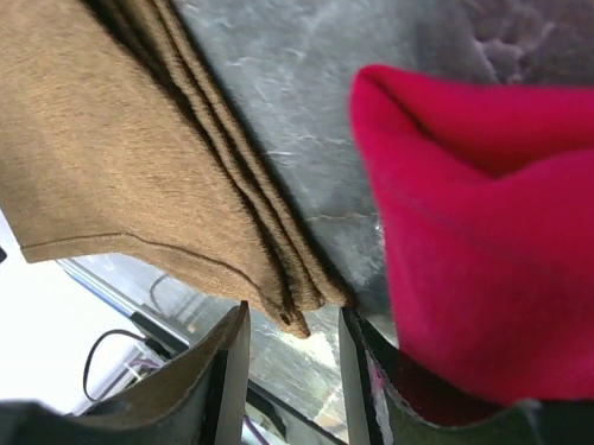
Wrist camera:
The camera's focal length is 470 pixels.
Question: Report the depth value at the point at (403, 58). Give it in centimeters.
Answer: 7.2 cm

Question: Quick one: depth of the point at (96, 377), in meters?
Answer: 0.745 m

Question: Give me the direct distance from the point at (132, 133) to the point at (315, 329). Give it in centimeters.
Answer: 9.8 cm

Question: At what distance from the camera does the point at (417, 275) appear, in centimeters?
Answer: 6.8 cm

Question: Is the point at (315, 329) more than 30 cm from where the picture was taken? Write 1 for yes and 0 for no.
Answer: 0

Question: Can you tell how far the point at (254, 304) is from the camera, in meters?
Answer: 0.177 m

